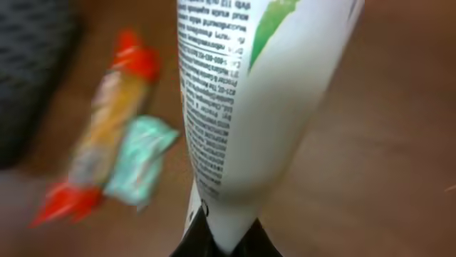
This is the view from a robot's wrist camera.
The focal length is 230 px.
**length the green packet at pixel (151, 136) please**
14.4 cm

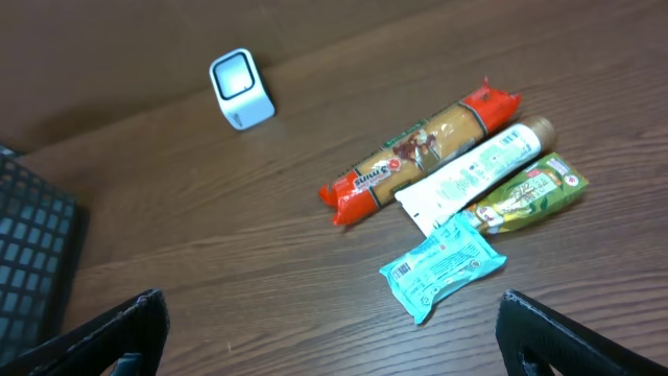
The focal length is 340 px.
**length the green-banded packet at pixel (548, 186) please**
12.9 cm

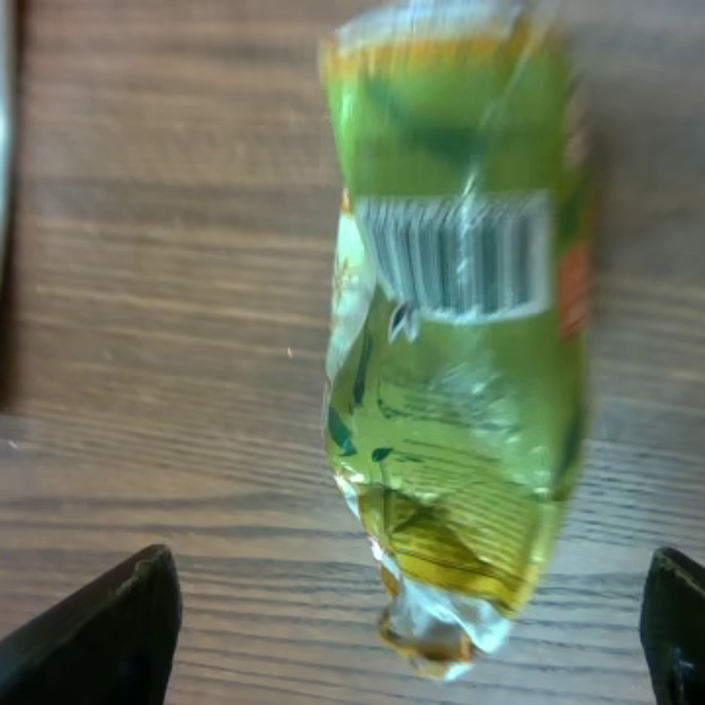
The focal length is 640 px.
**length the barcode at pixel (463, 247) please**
3.1 cm

